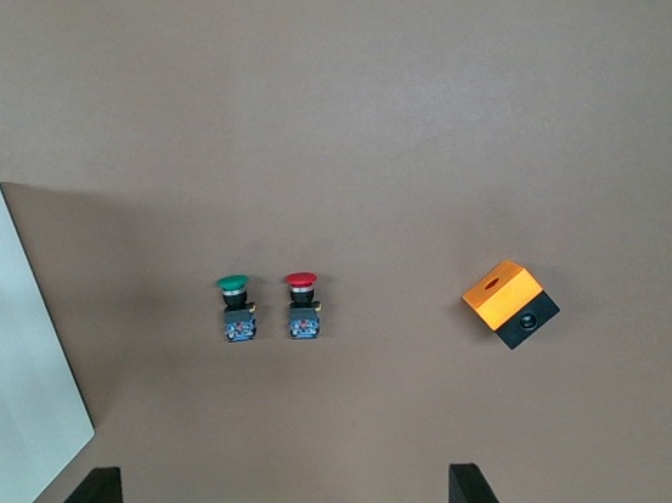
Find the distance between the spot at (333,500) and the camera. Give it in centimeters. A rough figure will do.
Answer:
74 cm
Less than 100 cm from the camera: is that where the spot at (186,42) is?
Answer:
yes
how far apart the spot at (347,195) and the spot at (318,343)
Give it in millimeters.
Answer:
192 mm
